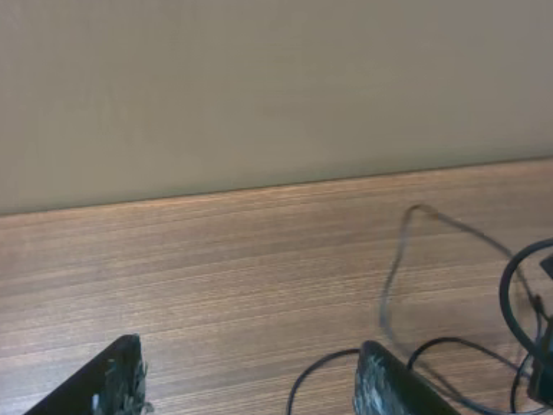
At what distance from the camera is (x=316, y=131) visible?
1.804 feet

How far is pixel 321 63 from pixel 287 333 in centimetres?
27.9

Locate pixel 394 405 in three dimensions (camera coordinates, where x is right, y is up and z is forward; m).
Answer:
(0.018, -0.030, 0.072)

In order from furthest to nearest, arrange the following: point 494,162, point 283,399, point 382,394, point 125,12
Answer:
point 494,162, point 283,399, point 125,12, point 382,394

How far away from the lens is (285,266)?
0.532 meters

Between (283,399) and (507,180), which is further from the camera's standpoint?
(507,180)

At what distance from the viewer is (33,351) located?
1.565 ft

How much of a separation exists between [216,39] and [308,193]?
234 millimetres

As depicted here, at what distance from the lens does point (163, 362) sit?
46.8 centimetres

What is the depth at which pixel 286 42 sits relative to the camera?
448 mm

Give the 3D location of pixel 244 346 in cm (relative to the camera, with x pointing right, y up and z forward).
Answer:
(-3.3, -14.2, 47.8)

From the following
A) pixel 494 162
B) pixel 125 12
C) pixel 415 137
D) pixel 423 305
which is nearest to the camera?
pixel 125 12

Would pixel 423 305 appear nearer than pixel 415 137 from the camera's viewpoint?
Yes

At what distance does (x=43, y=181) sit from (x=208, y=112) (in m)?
0.229

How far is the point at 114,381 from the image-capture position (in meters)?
0.075

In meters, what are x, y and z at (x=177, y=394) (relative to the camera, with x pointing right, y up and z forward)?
(-0.096, -0.181, 0.450)

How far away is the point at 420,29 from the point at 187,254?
0.346 meters

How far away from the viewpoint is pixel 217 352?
1.554 ft

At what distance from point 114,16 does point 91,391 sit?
406 millimetres

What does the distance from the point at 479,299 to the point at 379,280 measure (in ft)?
0.340

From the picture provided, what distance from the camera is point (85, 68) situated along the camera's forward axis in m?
0.439

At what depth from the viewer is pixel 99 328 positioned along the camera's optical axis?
49.1cm

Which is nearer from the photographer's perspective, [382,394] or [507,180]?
[382,394]
